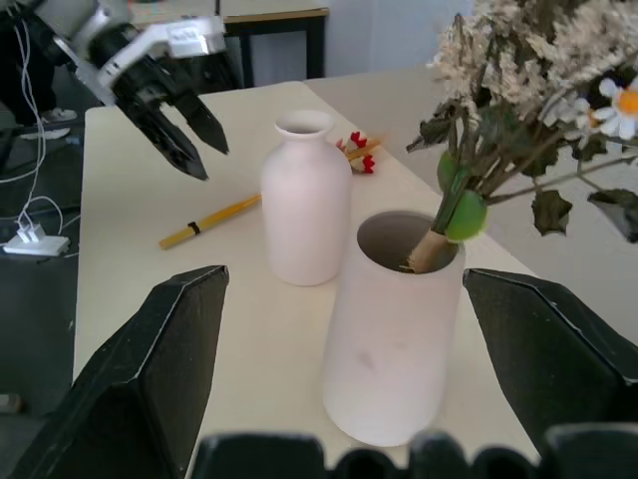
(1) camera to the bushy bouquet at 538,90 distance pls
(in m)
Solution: It's roughly 0.135 m from the lens.
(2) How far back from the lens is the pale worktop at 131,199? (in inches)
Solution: The camera is 18.4 in from the pale worktop at 131,199.
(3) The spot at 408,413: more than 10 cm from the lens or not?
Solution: Yep
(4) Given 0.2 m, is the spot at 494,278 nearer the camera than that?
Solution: Yep
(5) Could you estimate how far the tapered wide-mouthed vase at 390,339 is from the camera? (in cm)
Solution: About 19.9 cm.
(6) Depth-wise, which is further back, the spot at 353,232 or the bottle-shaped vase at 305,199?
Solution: The bottle-shaped vase at 305,199 is the farther one.
